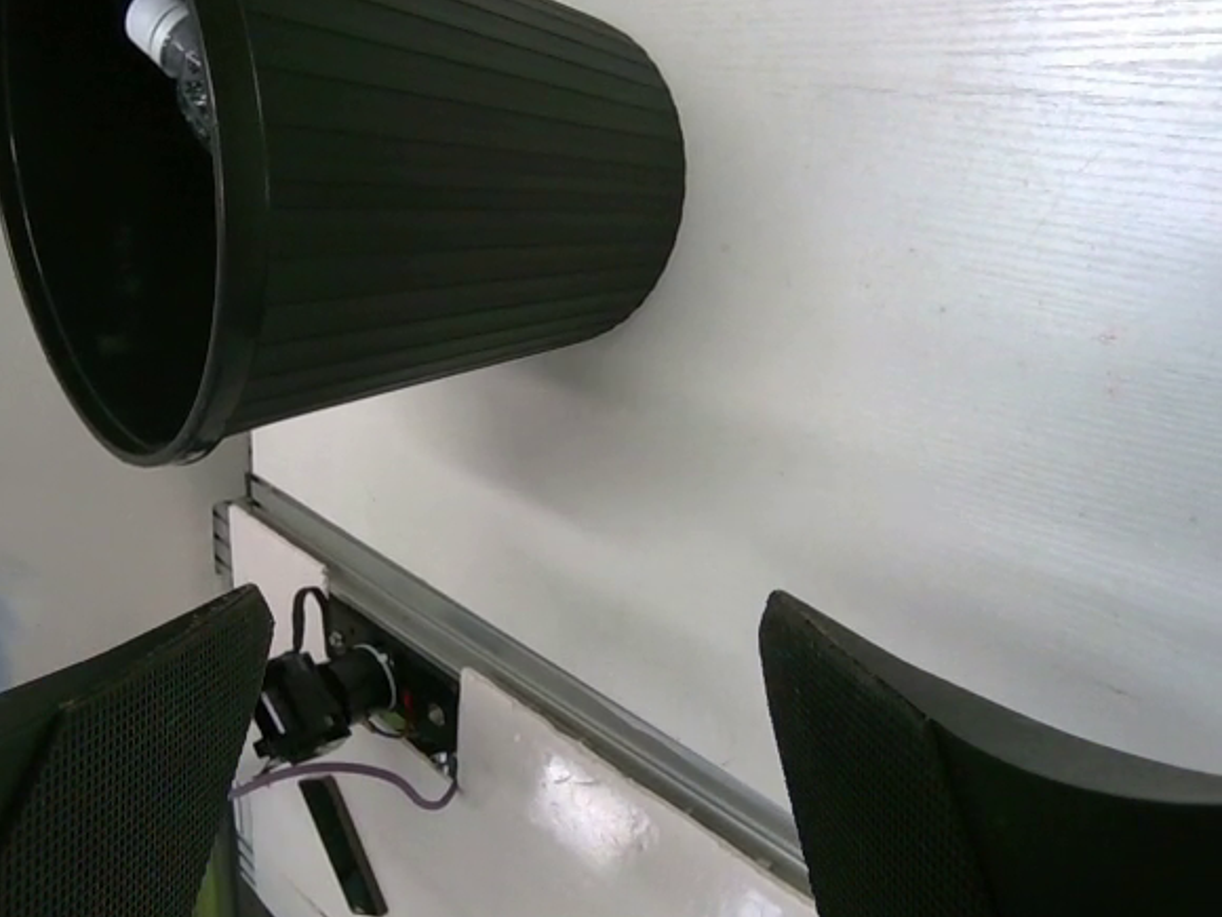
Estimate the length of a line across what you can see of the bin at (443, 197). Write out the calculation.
True span ≈ 34.2 cm
Edge pixels: (5, 226), (679, 226)
Span in the image = 679 - 5 = 674 px
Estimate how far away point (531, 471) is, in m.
0.571
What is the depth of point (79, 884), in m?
0.087
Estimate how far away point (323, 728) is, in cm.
66.6
